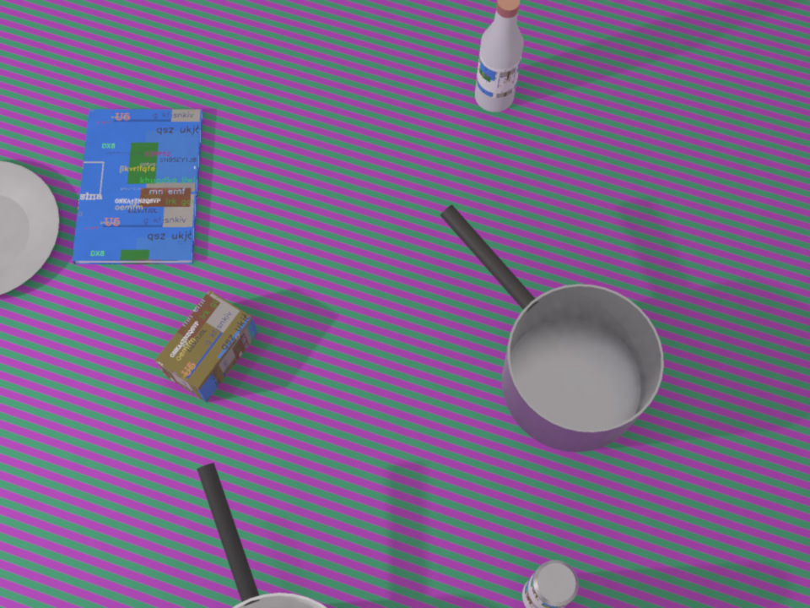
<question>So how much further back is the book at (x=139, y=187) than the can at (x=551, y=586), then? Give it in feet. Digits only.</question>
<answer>1</answer>
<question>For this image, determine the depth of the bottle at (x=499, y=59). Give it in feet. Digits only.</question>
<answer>5</answer>
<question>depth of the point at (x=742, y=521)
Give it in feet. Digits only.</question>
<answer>5</answer>
